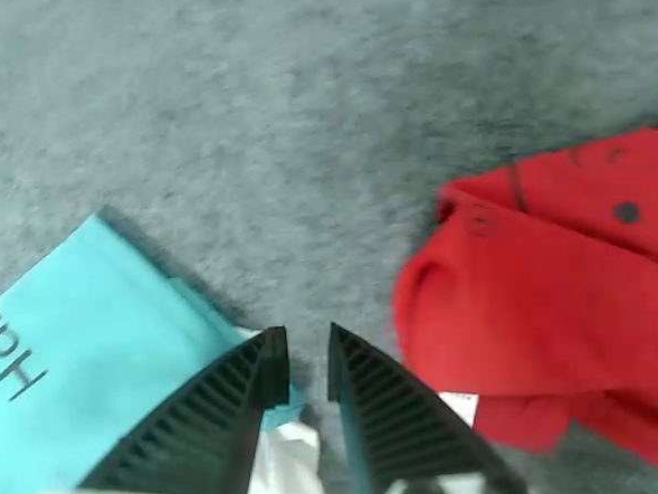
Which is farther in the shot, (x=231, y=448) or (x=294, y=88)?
(x=294, y=88)

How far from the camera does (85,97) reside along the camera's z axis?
23.2 cm

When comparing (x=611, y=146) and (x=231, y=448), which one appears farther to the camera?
(x=611, y=146)

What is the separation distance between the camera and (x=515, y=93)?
224 millimetres

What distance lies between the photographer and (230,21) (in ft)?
0.741

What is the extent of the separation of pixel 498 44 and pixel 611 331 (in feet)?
0.424

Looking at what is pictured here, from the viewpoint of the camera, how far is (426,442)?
0.296ft

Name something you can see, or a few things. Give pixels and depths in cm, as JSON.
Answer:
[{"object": "teal shirt", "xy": [85, 357], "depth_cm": 21.5}]

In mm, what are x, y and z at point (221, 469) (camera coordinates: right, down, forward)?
(-18, 37, 83)

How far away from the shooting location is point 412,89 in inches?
8.89

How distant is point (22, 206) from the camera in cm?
23.8

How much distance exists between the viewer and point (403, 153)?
0.228 metres

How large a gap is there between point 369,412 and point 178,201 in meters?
0.166

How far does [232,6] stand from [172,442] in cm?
19.7

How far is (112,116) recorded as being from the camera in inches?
9.14

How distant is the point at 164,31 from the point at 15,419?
0.177 meters

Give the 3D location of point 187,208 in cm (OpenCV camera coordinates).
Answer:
(-6.6, -1.8, 23.4)
